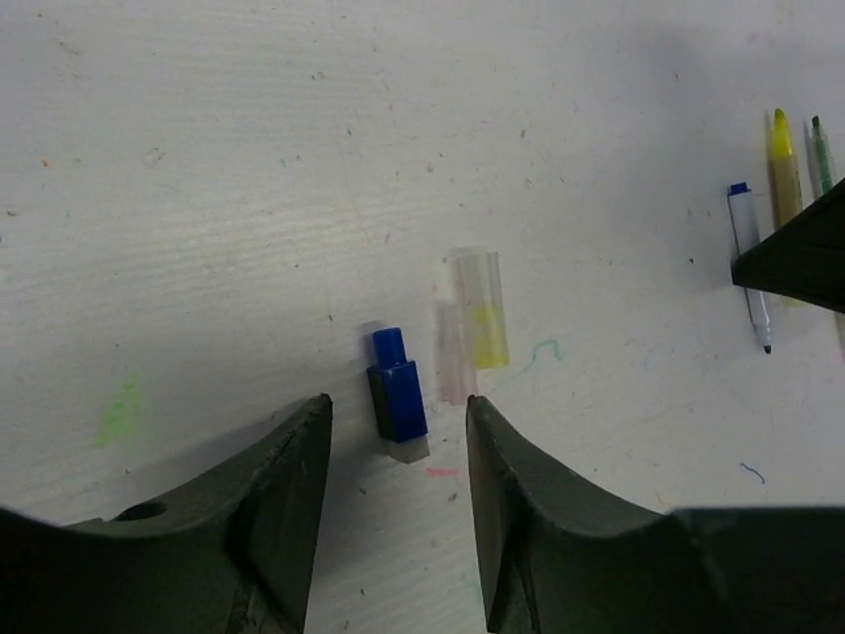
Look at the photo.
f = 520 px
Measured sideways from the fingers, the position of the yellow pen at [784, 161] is 19cm to the right.
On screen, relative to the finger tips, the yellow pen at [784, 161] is higher.
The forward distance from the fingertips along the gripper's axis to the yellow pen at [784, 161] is 16cm.
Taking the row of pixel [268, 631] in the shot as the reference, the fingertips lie above it.
